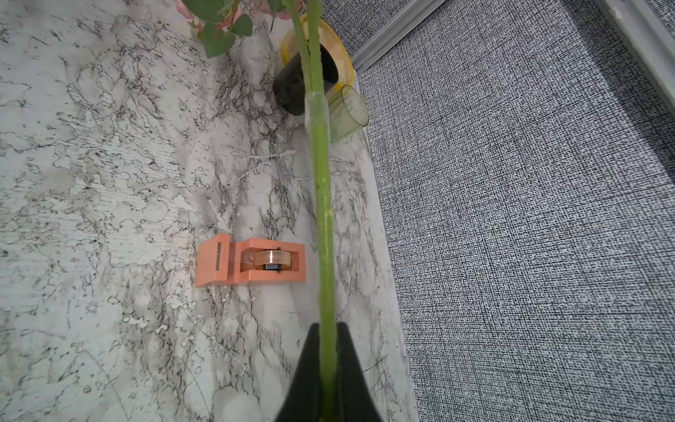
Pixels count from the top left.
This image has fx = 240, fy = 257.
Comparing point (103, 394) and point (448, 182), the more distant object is point (448, 182).
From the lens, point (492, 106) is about fifty-one centimetres away.
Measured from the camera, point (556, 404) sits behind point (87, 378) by seventeen centimetres.
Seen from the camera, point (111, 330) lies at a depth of twenty-one centimetres.
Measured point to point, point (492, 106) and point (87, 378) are seventy-two centimetres apart.
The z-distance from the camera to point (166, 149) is twenty-nine centimetres.
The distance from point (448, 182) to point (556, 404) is thirty-nine centimetres.
